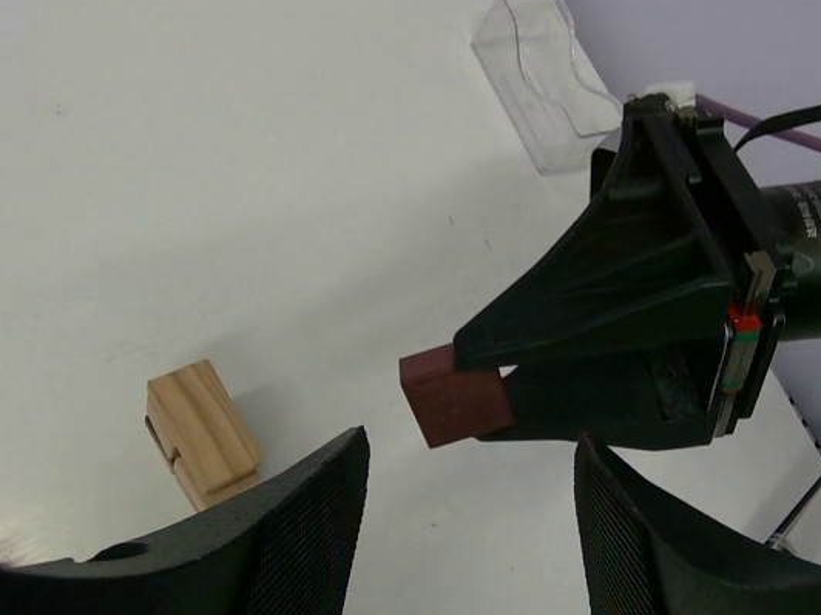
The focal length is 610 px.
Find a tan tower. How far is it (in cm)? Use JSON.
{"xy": [202, 433], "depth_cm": 28.6}
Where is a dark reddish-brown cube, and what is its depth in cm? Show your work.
Location: (451, 398)
Opposite edges: (411, 407), (501, 377)
Size in pixels = sqrt((501 - 411)**2 + (407 - 377)**2) = 95 px
Actual size ~ 2.9 cm
Distance from the camera = focal length * actual size / size in pixels = 610 * 2.9 / 95 = 18.6 cm
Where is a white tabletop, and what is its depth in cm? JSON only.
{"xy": [233, 179], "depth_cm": 42.7}
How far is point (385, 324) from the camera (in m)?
0.451
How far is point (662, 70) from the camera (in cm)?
65.9
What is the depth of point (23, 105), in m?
0.374
